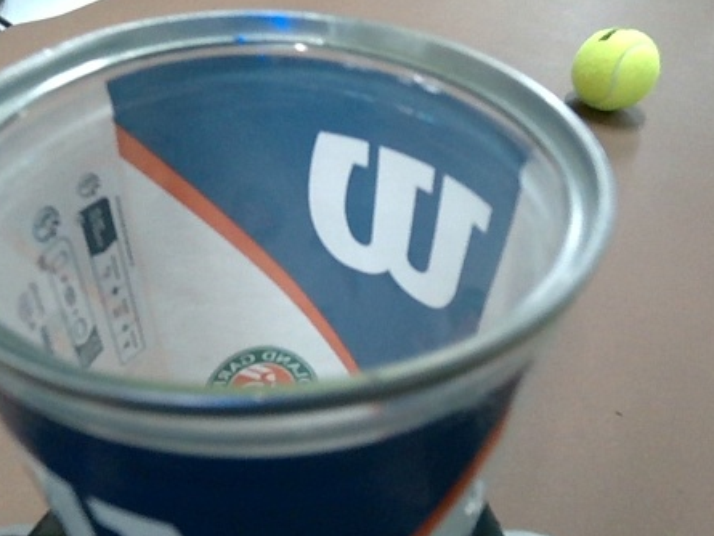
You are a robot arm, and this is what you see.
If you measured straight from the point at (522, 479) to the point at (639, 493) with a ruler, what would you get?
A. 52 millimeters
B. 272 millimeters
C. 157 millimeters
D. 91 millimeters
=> A.
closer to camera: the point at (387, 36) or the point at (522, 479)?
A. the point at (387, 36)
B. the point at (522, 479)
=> A.
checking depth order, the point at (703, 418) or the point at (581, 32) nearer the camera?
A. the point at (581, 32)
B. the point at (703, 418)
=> B.
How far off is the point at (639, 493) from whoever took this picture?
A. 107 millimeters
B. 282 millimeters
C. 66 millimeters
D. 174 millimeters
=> B.
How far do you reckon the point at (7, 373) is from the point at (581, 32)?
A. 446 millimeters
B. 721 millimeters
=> B.
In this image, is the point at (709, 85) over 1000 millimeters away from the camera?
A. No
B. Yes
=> A.
